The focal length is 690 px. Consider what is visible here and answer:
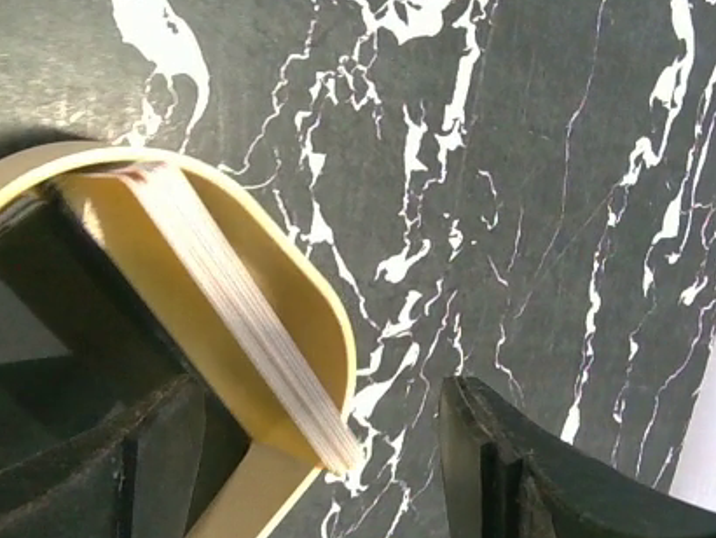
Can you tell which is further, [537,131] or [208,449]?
[537,131]

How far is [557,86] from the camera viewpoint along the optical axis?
256 millimetres

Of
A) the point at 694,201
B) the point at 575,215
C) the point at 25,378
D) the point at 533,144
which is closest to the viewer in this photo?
the point at 25,378

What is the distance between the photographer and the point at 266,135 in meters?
0.194

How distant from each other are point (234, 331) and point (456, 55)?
13.2cm

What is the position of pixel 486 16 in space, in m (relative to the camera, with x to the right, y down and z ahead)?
(0.042, -0.082, 0.229)

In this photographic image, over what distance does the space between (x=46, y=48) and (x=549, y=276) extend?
198 millimetres

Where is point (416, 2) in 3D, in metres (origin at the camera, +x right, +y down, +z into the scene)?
(0.018, -0.081, 0.213)

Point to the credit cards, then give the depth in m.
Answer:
(236,304), 0.139 m

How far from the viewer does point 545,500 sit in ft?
0.248

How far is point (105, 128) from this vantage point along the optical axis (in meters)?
0.169

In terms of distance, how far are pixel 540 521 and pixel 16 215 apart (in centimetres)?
13.3

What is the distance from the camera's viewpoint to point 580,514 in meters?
0.068

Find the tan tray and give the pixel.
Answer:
(306, 322)

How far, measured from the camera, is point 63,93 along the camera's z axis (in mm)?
163

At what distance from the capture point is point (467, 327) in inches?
10.15

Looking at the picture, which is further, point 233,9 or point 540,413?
point 540,413

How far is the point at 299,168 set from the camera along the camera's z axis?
203 mm

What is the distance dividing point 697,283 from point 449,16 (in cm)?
20.9
